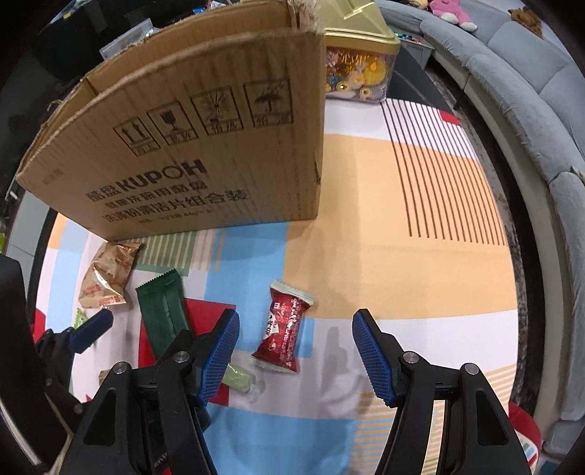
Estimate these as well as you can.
I need to know which of the spot at (208,186) and the spot at (445,218) is farther from the camera.

spot at (445,218)

From this vantage point, how far off is the spot at (259,361), in cm? Number only.

15.3

In this picture, how far from the camera is the spot at (145,206), in cm? Number only.

13.8

More than 30 cm between the camera and the spot at (453,220)? Write 1 for yes and 0 for no.

0

Compute the depth of the spot at (147,176) in camera coordinates. In cm, please. Number only.

10.6

How far would I have to move to get from the spot at (208,186) to the spot at (445,218) in a straight line, in cm? Number only.

20.8

distance the spot at (259,361) and the spot at (360,282)
In cm, please. Number only.

9.9

What is the direct line distance between the spot at (147,176) and the spot at (453,220), in cm? Number only.

25.8

